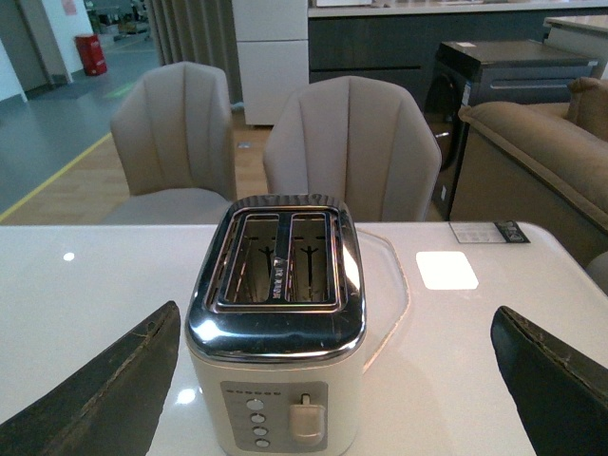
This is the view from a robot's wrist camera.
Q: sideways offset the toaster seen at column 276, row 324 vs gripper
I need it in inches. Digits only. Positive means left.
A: +1.2
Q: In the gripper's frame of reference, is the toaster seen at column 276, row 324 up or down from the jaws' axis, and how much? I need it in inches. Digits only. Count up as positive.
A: -5.5
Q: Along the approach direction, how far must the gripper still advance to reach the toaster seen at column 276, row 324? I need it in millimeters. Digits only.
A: 143
